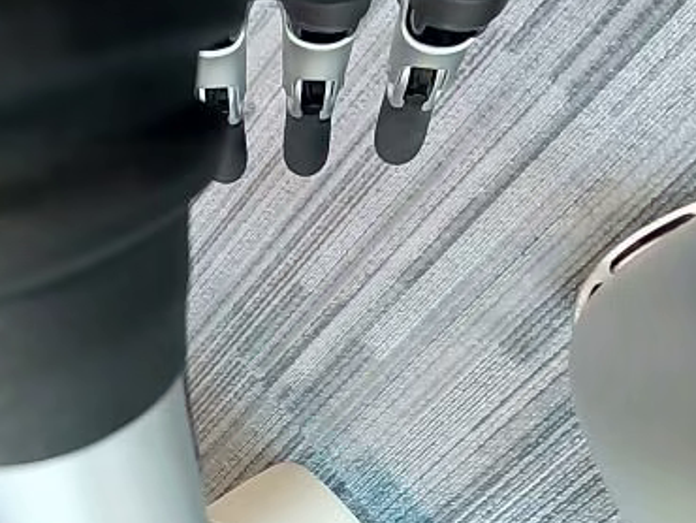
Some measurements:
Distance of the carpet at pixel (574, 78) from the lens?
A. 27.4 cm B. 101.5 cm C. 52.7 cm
C. 52.7 cm

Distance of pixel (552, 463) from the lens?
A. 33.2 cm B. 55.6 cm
B. 55.6 cm

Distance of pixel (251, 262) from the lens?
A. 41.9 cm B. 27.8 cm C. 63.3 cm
C. 63.3 cm

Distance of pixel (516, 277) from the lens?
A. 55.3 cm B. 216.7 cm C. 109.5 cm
A. 55.3 cm

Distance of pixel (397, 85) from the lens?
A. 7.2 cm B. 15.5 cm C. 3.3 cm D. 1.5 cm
B. 15.5 cm

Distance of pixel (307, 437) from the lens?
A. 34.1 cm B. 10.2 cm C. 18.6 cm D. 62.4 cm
D. 62.4 cm

